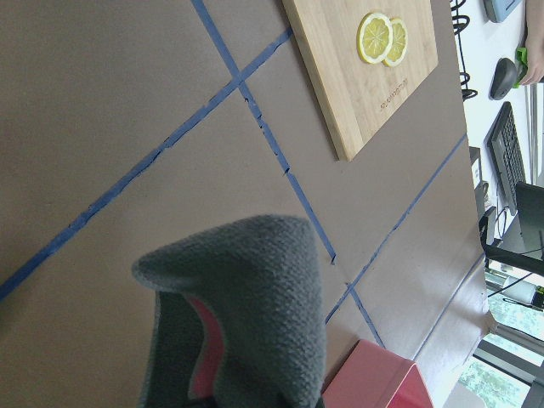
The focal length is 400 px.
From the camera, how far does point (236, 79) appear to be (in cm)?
39.1

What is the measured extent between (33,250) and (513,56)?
1.227 meters

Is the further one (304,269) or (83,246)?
(83,246)

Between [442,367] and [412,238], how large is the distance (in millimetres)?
539

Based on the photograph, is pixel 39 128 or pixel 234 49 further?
pixel 234 49

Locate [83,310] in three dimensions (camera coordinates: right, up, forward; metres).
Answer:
(-0.167, -0.092, 0.350)

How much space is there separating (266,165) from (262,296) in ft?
1.040

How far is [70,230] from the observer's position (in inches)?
12.74

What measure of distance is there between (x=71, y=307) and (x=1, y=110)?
6.65 inches

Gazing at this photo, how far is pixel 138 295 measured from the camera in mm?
383

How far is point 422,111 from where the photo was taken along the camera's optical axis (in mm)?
645

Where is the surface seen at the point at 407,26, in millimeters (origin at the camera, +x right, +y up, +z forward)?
(180, 240, 527)

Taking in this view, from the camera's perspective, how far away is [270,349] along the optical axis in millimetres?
138

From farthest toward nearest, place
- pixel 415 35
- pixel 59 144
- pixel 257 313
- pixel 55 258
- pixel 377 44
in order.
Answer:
pixel 415 35 → pixel 377 44 → pixel 55 258 → pixel 59 144 → pixel 257 313

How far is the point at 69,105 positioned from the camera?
299 millimetres

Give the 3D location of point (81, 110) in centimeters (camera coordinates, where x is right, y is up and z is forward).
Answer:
(-14.8, 7.4, 30.5)

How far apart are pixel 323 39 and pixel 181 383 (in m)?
0.371

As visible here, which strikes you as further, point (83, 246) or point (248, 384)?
point (83, 246)

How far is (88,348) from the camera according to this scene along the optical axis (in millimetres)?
362

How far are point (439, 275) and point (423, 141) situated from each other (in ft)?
1.169

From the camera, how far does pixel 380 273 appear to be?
2.276ft

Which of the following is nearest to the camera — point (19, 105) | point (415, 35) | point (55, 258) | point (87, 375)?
point (19, 105)

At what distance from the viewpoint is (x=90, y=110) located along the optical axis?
0.310 m
